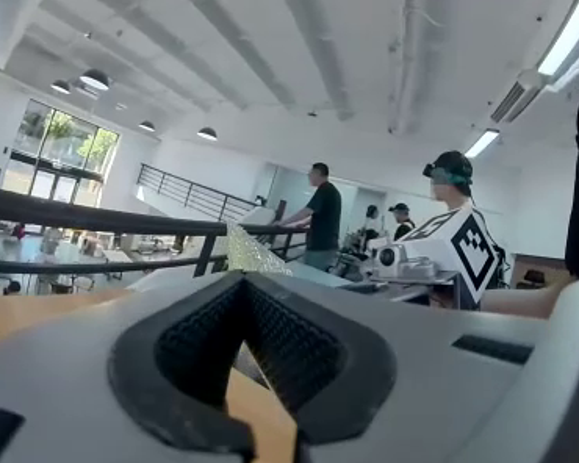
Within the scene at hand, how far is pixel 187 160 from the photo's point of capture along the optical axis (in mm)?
6324

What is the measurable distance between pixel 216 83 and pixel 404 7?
14.345 ft

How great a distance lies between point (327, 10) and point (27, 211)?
329.2 centimetres

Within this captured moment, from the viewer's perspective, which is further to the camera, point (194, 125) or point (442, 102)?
point (194, 125)

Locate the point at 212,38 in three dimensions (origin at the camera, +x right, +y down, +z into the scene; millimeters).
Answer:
(-1242, -3237, 2945)

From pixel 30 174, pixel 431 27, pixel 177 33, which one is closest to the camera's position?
pixel 431 27

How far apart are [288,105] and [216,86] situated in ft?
5.986

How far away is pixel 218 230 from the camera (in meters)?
1.372

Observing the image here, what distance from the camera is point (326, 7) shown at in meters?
1.970

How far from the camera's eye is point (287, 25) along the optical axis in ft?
8.106

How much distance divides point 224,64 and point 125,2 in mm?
2280

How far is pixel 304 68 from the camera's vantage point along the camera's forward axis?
3517mm

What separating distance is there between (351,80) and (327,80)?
43.6 centimetres

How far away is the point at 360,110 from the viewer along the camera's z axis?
15.323 ft

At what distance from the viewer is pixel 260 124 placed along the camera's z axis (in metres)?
5.685

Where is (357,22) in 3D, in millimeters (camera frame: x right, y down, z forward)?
(970, -2436, 2140)

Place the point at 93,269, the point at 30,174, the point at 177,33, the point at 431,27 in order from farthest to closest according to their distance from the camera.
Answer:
the point at 30,174 → the point at 177,33 → the point at 431,27 → the point at 93,269

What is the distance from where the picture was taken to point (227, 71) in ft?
13.453

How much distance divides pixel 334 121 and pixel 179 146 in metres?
4.582

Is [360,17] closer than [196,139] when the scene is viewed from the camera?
Yes

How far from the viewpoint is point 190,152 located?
6.266 m

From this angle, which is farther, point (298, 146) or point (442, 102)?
point (298, 146)

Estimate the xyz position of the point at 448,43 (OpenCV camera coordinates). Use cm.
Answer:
(201.7, -200.4, 200.3)
